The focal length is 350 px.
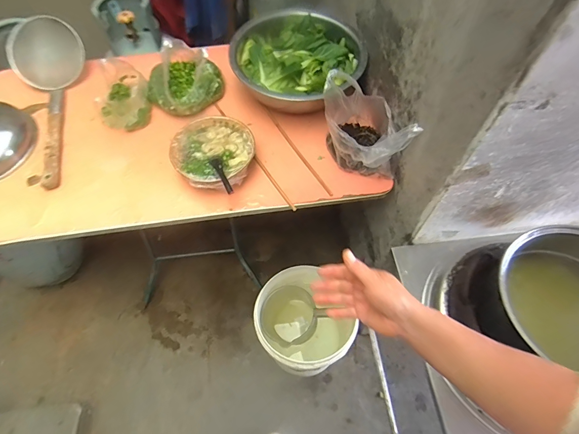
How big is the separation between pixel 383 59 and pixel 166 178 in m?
0.593

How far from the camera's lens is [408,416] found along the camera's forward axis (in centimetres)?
123.3

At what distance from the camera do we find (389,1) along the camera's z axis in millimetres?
747

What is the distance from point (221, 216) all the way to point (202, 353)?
774 millimetres

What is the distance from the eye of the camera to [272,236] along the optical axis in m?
1.544

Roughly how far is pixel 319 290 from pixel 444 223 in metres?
0.366

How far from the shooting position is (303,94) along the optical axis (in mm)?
864

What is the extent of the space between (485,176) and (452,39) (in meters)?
0.231

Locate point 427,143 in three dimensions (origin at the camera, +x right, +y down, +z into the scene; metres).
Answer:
(0.262, -0.140, 0.675)

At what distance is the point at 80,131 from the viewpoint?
0.878 metres

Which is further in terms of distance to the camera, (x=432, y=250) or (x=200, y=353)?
(x=200, y=353)

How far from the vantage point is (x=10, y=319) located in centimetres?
134.6

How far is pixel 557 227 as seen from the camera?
0.634 meters

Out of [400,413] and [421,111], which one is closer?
[421,111]

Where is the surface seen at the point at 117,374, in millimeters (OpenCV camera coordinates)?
(-629, 576, 1245)

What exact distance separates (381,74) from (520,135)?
0.400 m

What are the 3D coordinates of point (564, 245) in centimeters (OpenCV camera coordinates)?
(50.6, 5.2, 66.5)

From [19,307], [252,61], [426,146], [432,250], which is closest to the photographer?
[426,146]

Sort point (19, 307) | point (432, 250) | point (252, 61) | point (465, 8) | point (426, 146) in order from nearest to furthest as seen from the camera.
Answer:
1. point (465, 8)
2. point (426, 146)
3. point (432, 250)
4. point (252, 61)
5. point (19, 307)

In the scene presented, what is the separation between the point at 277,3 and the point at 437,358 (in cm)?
112.2

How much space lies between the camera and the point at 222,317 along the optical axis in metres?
1.465

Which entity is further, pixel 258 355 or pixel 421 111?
pixel 258 355

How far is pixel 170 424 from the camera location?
1218 mm
